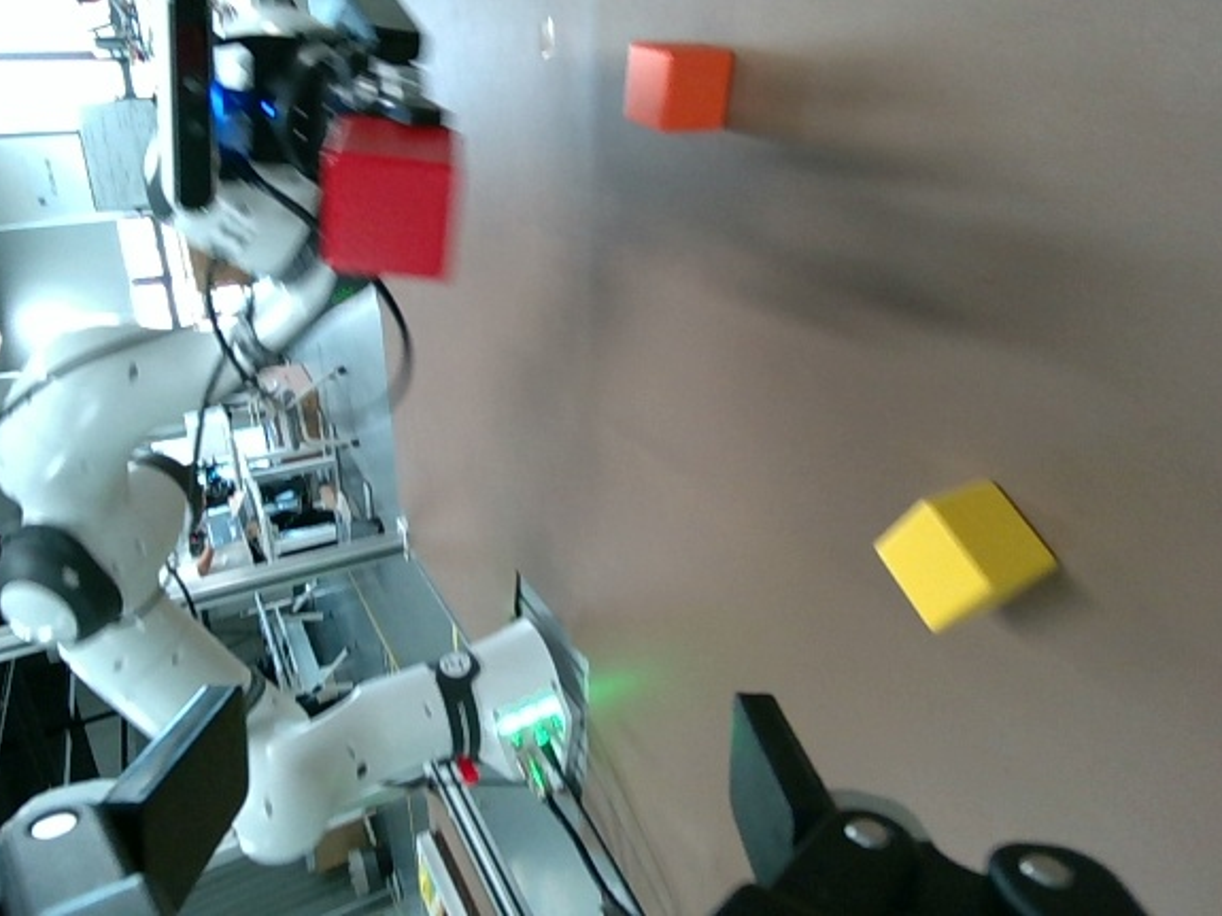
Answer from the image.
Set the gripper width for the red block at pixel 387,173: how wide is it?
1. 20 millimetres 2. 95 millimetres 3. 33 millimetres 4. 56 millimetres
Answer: 4
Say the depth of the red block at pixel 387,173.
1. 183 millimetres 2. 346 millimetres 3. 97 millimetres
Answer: 2
